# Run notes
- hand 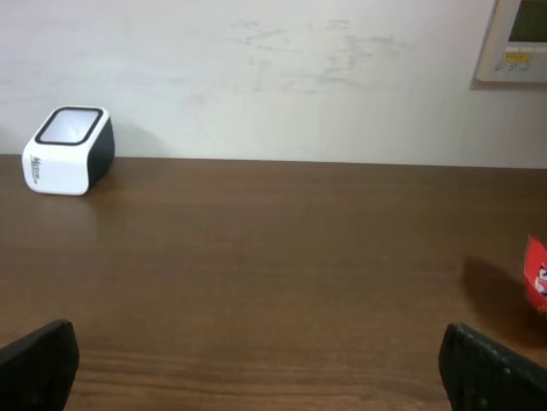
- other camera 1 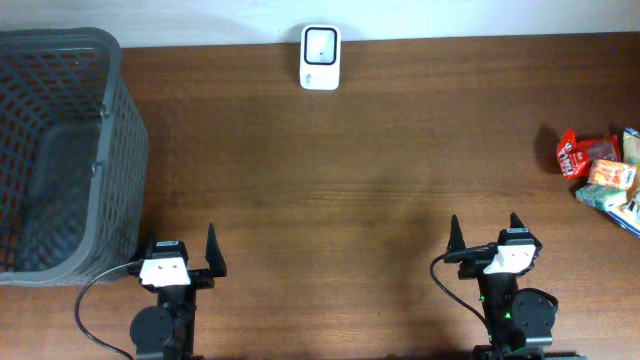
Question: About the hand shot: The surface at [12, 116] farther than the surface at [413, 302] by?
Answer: Approximately 0.227 m

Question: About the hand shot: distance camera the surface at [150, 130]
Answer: Approximately 0.603 m

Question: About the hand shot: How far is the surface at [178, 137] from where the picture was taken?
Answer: Approximately 0.610 m

